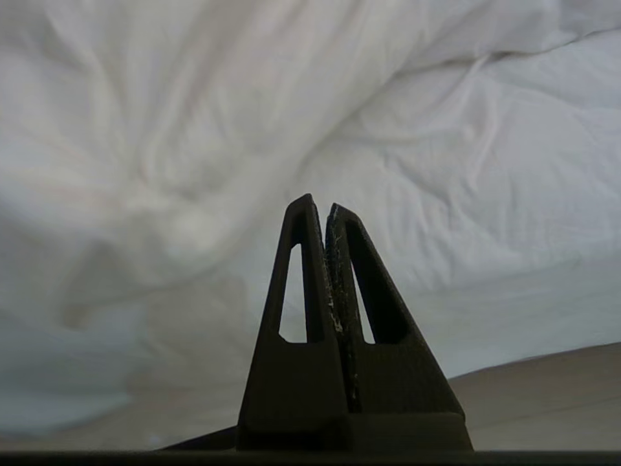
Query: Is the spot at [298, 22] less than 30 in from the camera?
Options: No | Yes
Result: Yes
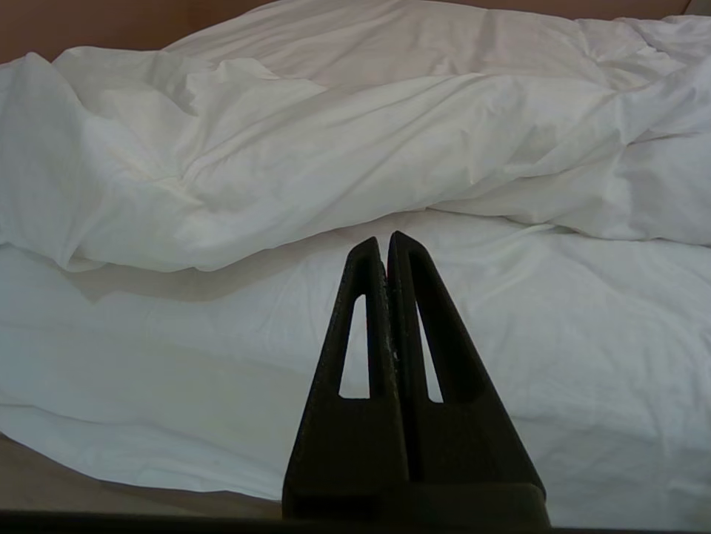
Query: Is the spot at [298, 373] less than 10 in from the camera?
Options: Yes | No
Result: No
